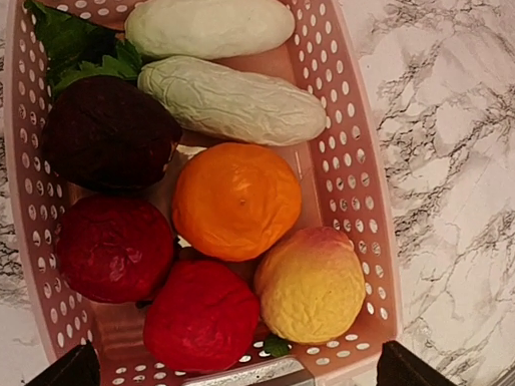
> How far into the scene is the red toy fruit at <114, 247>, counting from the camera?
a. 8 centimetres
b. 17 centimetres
b
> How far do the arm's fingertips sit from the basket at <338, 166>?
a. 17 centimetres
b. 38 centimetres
a
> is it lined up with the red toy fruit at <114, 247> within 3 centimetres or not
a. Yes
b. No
b
